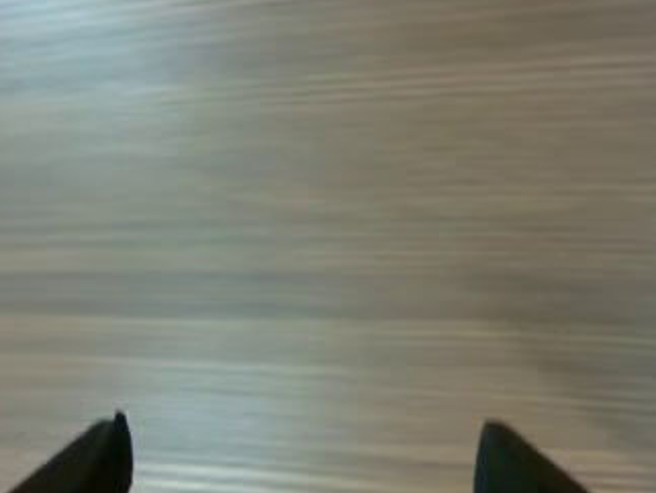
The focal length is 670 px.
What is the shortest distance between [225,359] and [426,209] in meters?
0.071

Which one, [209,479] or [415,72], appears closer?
[415,72]

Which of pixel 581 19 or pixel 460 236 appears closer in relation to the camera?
pixel 581 19

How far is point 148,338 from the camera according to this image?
7.49 inches

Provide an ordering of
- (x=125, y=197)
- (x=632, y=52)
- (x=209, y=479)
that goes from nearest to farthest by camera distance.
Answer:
(x=632, y=52), (x=125, y=197), (x=209, y=479)

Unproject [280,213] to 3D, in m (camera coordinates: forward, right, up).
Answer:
(0.168, -0.012, 0.008)

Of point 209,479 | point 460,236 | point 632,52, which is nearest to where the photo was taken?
point 632,52

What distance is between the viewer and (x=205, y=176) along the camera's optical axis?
170 mm

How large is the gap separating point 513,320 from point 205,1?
10.7cm

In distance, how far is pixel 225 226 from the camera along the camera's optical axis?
0.569 ft

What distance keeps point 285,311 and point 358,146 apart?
49mm

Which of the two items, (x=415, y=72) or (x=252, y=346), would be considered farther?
(x=252, y=346)

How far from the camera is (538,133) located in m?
0.147

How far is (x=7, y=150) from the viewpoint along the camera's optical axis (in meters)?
0.184

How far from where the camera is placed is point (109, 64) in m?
0.168

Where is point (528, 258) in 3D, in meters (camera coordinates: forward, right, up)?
(0.156, 0.046, -0.003)

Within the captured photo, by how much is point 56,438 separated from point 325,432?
3.59 inches

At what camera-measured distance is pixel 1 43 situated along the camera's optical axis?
0.175m

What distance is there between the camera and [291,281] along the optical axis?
17.3 cm

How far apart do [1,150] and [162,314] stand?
0.066 m

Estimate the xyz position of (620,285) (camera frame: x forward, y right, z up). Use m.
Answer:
(0.152, 0.066, -0.009)

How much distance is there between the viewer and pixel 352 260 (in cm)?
16.7

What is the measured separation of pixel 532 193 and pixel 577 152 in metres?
0.013
